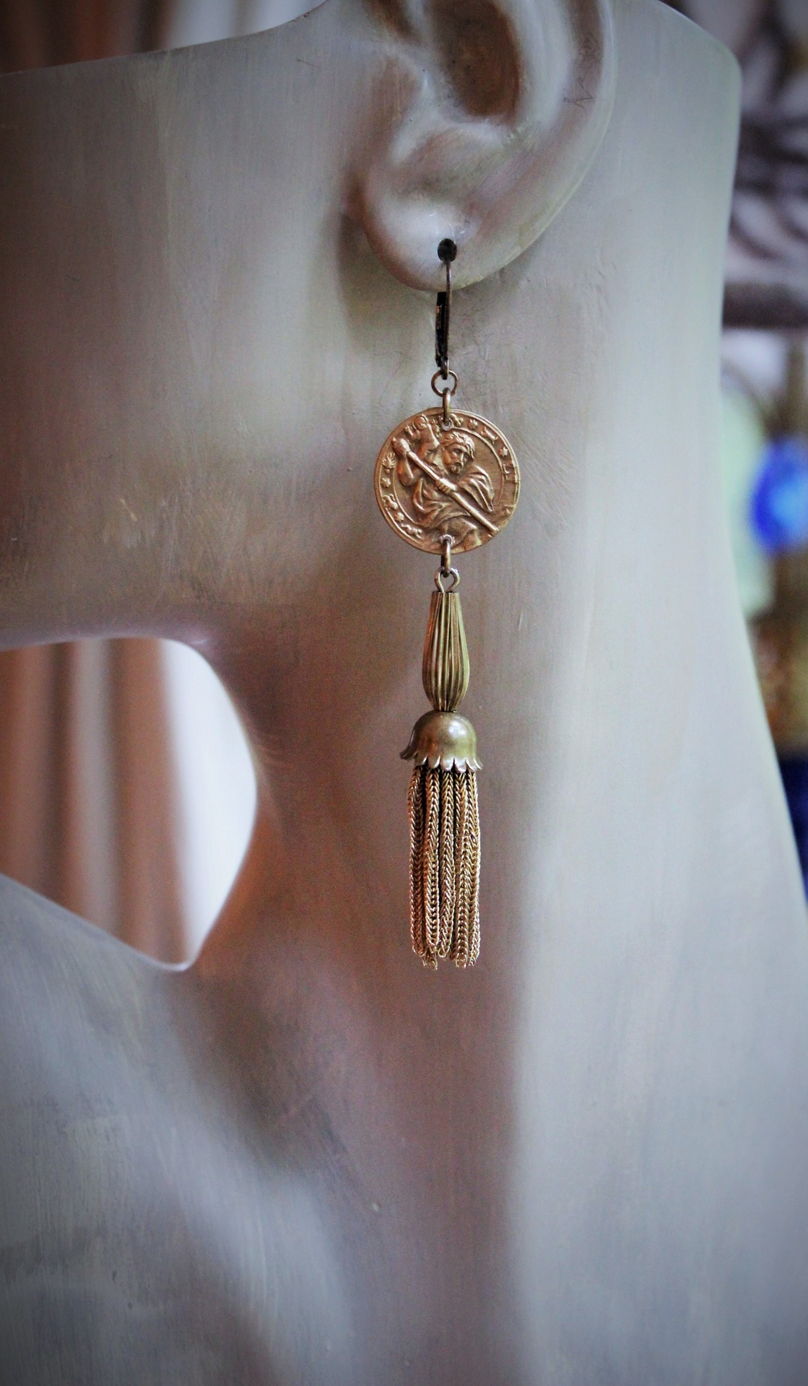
In the real world, the longest dimension of the dangling earring is about 9.0 centimetres.
To grasp the round gold medal, the gripper must open about 1.8 centimetres.
The real-world length of the gold tassel comes to approximately 4.9 centimetres.
The length of the earring hook is about 1.8 centimetres.
The maximum extent of the fluted tassel cap at (445,653) is roughly 1.5 centimetres.
The width across the gold tassel works out to 0.8 centimetres.
